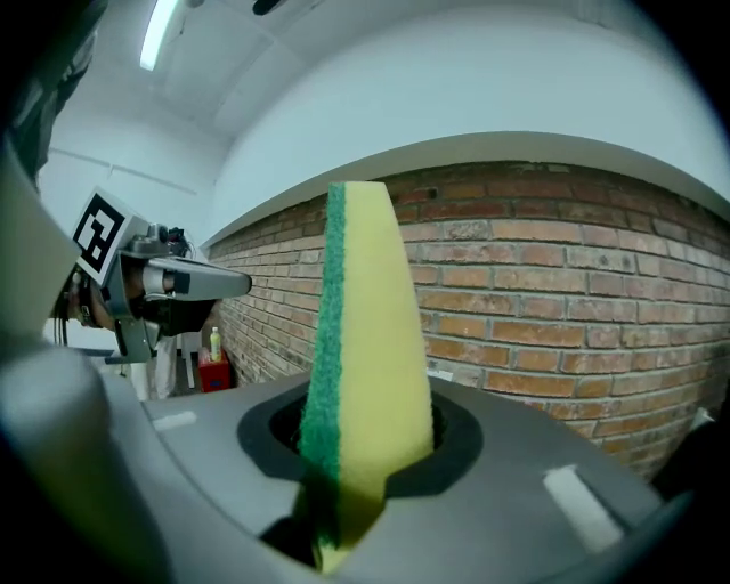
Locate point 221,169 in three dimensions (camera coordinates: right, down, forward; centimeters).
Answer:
(-196.4, -159.2, 167.8)

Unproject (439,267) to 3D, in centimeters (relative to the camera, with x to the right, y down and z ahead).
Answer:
(18.5, -4.5, 40.9)

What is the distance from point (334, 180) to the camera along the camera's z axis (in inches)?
19.92

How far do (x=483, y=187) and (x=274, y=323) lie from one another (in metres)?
0.92

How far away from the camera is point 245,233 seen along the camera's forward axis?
106.0 centimetres

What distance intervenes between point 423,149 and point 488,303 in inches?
15.42

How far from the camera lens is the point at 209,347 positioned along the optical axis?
1371 millimetres

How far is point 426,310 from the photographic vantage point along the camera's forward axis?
16.31 inches

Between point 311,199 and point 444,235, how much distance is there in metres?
0.58

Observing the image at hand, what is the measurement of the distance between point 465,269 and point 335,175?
18.06 inches

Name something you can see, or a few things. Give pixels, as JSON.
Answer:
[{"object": "sponge", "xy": [366, 341]}]

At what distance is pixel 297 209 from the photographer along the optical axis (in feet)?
2.45

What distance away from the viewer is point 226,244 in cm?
131.1

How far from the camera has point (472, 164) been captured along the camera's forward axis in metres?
0.38

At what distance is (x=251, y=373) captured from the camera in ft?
2.71

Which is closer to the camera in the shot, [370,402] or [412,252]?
[370,402]

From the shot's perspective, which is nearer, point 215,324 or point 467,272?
point 467,272

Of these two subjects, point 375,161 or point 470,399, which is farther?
point 375,161
